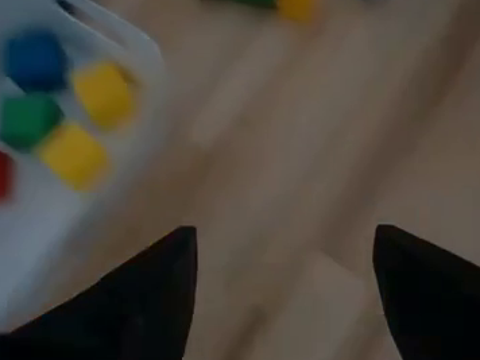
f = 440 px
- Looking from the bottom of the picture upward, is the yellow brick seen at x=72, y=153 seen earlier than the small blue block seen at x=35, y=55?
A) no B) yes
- B) yes
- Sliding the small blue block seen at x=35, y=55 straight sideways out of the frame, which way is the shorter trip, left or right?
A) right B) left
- B) left
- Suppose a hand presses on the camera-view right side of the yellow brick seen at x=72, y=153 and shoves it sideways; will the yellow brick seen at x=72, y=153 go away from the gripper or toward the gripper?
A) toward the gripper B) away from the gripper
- B) away from the gripper
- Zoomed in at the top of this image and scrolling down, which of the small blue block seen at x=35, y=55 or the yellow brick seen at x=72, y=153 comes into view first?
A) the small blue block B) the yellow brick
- A) the small blue block
